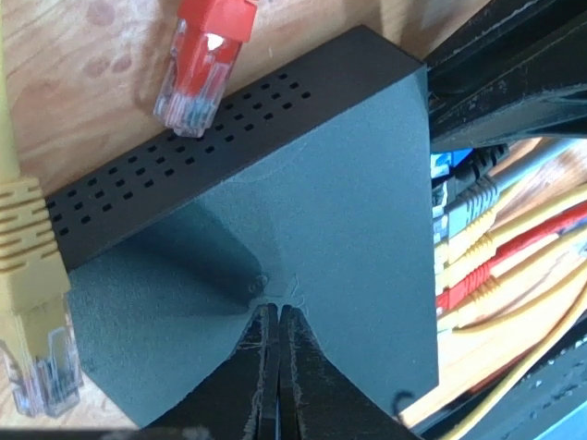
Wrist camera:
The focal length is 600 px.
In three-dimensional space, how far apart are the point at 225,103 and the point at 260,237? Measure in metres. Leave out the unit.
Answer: 0.032
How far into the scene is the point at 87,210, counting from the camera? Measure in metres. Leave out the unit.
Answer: 0.127
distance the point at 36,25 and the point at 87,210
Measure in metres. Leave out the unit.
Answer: 0.038
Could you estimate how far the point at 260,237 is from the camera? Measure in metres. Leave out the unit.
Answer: 0.139
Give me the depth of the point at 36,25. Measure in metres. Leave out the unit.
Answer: 0.112
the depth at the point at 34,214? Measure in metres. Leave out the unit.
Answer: 0.105
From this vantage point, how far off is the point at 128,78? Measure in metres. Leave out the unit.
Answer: 0.127
